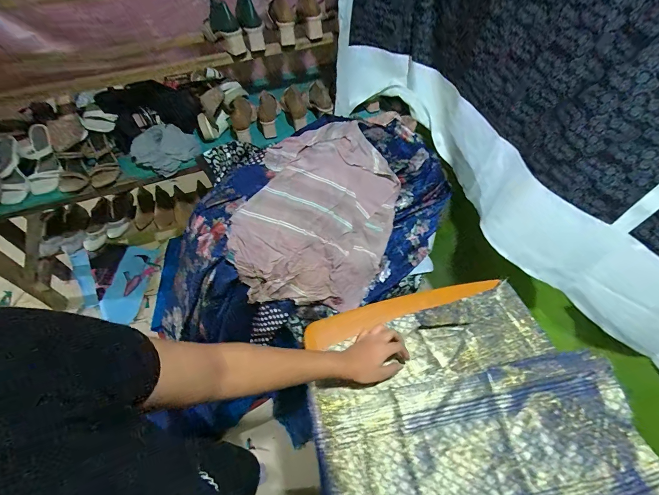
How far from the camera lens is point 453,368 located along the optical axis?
0.591 m

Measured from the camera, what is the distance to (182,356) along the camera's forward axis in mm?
330

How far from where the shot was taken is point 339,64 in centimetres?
109.1

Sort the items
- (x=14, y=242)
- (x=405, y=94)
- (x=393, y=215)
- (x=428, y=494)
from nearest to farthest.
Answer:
(x=428, y=494) < (x=393, y=215) < (x=405, y=94) < (x=14, y=242)

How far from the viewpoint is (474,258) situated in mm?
1207

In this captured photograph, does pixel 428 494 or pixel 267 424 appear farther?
pixel 267 424

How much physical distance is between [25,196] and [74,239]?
1.149 ft

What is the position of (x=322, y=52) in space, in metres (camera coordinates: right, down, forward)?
(-0.034, -0.915, 1.466)

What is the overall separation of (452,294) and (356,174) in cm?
38.2

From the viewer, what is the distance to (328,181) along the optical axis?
81.3cm

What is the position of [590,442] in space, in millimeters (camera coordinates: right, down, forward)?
(436, 325, 522)

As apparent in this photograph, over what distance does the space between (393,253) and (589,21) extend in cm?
58.7

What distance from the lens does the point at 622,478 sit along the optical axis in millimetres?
497

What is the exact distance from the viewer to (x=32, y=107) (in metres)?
1.054

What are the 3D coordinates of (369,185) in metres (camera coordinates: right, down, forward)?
(0.107, -0.166, 0.835)

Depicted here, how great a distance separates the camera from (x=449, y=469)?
49.8cm

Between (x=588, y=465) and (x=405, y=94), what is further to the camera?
(x=405, y=94)

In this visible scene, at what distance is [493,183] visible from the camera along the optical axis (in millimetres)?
853

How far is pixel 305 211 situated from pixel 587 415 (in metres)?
0.686

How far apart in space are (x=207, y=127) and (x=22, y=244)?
0.933 meters

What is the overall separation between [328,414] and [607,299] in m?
0.697

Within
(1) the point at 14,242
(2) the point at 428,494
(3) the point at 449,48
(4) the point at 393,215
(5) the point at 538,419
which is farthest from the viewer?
(1) the point at 14,242

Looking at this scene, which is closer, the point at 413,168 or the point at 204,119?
the point at 413,168
